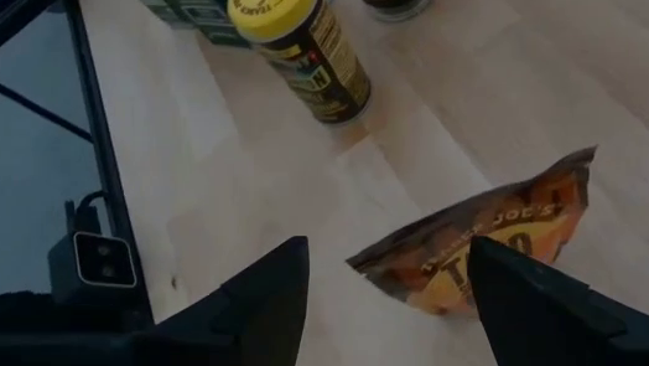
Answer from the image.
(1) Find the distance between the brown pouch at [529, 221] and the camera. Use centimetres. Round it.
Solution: Depth: 13 cm.
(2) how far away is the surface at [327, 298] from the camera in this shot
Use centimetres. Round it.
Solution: Roughly 25 cm.
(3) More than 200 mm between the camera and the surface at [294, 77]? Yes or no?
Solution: yes
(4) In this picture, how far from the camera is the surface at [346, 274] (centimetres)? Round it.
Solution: Close to 25 cm.
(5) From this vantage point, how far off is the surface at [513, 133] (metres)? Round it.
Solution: Close to 0.24 m.
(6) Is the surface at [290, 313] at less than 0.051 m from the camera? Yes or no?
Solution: no
